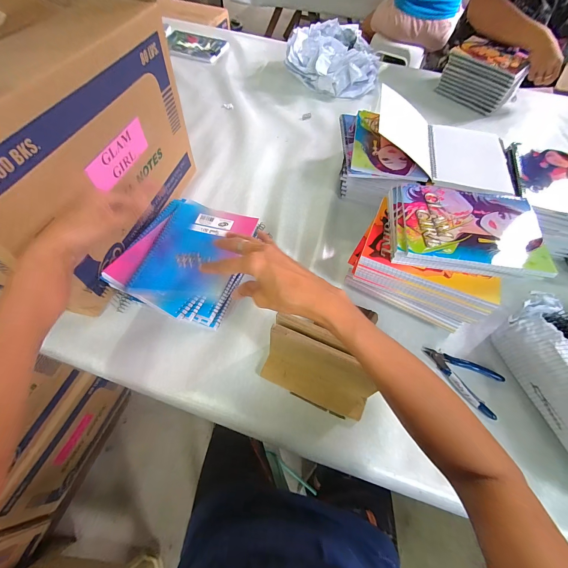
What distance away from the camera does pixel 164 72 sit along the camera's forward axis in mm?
473

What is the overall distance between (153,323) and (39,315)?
182mm

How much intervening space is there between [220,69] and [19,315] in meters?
1.019

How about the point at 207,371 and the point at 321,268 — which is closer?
the point at 207,371

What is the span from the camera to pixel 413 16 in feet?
5.384

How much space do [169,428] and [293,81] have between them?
1.375 metres

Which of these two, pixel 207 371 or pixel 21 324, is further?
pixel 207 371

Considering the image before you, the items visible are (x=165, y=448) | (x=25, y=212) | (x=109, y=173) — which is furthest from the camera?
(x=165, y=448)

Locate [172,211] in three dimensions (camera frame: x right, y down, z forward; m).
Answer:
(-0.201, -0.131, 0.489)

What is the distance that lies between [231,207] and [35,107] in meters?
0.353

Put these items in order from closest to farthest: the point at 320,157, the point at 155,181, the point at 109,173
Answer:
the point at 109,173 < the point at 155,181 < the point at 320,157

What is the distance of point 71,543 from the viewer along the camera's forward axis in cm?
92.4

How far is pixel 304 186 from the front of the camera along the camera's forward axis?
65.3cm

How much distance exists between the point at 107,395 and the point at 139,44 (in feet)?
3.262

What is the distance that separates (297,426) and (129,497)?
102.9 centimetres

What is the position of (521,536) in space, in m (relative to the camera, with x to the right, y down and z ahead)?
(0.170, 0.180, 0.194)

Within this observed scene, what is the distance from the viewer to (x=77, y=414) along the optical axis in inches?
31.81

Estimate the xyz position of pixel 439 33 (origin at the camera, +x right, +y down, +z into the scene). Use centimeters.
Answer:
(93.1, -149.9, 162.7)

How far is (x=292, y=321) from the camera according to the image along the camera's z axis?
355 mm

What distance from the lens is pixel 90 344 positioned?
43.1cm

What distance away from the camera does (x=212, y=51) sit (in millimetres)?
1001

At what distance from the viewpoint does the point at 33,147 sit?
29.5 centimetres

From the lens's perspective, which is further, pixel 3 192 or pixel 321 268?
pixel 321 268
